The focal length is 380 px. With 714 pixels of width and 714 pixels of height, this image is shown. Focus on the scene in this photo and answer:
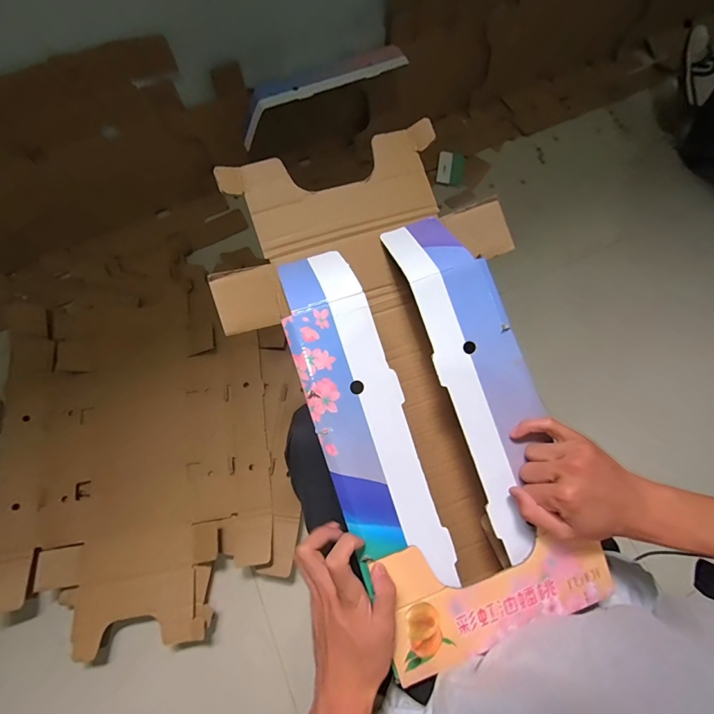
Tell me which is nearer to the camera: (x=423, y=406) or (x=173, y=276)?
(x=423, y=406)

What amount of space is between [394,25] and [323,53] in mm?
202

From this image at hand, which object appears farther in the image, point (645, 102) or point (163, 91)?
point (645, 102)

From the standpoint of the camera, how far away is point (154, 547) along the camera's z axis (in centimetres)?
83.1

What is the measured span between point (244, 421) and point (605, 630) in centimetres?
76.9

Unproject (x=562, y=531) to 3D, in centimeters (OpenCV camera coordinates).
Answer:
(20.1, 17.1, 36.8)

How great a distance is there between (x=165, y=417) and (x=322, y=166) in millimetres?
910

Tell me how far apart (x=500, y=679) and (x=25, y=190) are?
136.9cm

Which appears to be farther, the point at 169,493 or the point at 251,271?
the point at 169,493

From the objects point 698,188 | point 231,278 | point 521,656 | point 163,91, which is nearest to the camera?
point 521,656

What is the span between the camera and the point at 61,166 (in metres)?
0.980

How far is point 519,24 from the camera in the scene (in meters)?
1.096

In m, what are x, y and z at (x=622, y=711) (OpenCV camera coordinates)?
(0.163, 0.217, 0.230)

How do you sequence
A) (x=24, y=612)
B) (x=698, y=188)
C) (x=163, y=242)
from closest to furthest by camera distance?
1. (x=24, y=612)
2. (x=163, y=242)
3. (x=698, y=188)

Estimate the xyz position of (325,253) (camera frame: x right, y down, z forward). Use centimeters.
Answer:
(-4.0, -13.1, 47.6)

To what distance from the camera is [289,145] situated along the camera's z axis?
117.4 centimetres

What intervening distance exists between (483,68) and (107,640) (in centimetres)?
179.9

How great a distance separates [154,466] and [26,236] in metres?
0.740

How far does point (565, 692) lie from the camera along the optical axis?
26.4 centimetres

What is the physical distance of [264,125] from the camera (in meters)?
1.121

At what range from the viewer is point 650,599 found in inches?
18.55

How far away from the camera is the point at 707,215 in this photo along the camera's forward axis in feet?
3.921

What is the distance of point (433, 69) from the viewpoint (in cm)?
113.2
